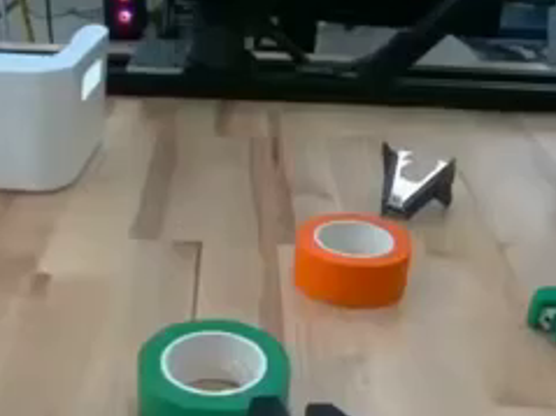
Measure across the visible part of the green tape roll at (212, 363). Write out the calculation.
Physical size ≈ 5.7 cm
Opposite edges: (138, 389), (287, 389)
Apparent size = 287 - 138 = 149 px
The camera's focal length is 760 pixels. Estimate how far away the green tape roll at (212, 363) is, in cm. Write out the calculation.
Distance = focal length * physical size / apparent size = 760 * 5.7 / 149 = 29.1 cm
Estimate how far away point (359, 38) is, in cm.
97.5
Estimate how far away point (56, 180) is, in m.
0.50
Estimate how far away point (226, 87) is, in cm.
68.8
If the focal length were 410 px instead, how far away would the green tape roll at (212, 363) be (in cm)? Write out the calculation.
Distance = focal length * physical size / apparent size = 410 * 5.7 / 149 = 15.7 cm
